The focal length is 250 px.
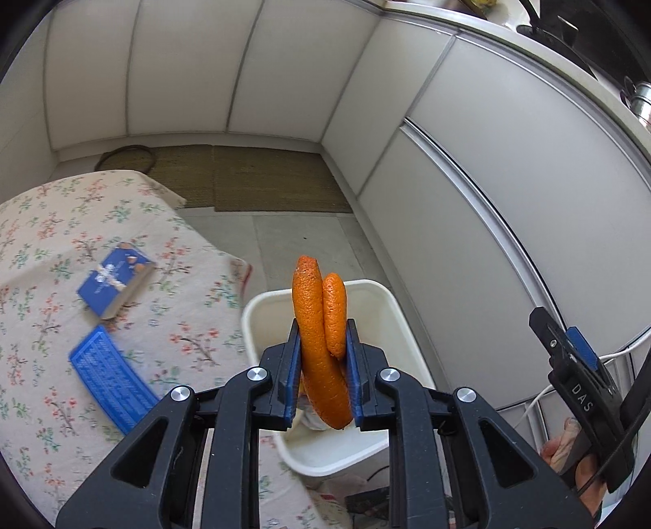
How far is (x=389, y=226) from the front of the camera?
26.65 inches

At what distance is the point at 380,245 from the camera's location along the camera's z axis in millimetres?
766

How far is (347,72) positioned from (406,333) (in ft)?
2.959

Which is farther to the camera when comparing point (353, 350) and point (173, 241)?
point (173, 241)

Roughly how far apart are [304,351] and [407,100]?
0.699 m

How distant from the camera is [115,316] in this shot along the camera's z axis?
0.203 meters

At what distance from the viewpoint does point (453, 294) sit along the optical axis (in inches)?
19.81

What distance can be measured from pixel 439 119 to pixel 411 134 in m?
0.093

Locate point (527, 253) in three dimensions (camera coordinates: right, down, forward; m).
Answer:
(0.361, -0.023, 0.342)

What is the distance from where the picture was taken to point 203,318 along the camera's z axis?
0.249 metres

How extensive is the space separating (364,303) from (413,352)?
107mm

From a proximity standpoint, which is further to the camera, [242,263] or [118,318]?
[242,263]

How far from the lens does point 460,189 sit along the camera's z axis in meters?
0.461

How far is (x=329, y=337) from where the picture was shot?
99mm

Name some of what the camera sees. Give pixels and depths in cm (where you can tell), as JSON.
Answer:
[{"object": "book", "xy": [115, 289], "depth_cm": 20.4}, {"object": "flat pack", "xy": [112, 385]}, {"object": "floral-clothed desk", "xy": [41, 252]}]

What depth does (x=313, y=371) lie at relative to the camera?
0.095m

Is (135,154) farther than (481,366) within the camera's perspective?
Yes

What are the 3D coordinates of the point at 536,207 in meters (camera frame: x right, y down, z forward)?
(0.371, -0.102, 0.318)
